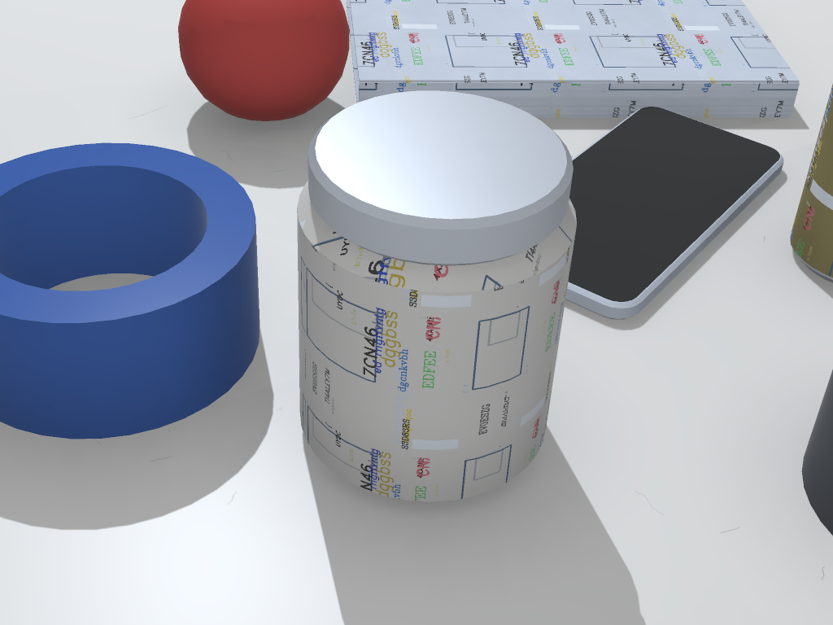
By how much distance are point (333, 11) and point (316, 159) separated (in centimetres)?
22.0

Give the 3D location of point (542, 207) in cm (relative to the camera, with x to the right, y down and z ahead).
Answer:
(3.4, -2.8, 33.1)

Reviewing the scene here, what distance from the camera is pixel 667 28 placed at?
63.0cm

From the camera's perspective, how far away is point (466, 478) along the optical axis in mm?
375

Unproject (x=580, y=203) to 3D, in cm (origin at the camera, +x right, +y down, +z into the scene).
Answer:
(6.8, -4.6, 51.4)

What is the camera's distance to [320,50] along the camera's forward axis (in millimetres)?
537

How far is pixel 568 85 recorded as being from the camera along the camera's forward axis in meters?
0.579

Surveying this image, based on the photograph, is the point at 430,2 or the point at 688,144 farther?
the point at 430,2

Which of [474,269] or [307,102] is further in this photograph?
[307,102]

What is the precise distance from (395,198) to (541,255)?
4.4cm

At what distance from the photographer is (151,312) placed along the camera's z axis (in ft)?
1.244

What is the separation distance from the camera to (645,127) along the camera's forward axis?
569mm

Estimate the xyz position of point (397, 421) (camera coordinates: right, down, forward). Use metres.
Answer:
(-0.006, 0.032, 0.360)

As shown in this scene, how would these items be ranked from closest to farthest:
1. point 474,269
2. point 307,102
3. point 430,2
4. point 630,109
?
point 474,269 < point 307,102 < point 630,109 < point 430,2

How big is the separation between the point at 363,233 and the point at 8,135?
0.934 ft

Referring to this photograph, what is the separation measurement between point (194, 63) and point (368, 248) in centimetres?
24.4

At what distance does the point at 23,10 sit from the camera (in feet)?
2.149

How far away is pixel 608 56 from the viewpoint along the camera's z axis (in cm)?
60.1

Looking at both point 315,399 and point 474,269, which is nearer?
point 474,269

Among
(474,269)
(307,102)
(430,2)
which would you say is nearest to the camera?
(474,269)

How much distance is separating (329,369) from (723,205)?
0.747 ft

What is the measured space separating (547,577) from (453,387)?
65mm

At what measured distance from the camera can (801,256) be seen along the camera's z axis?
0.495 metres
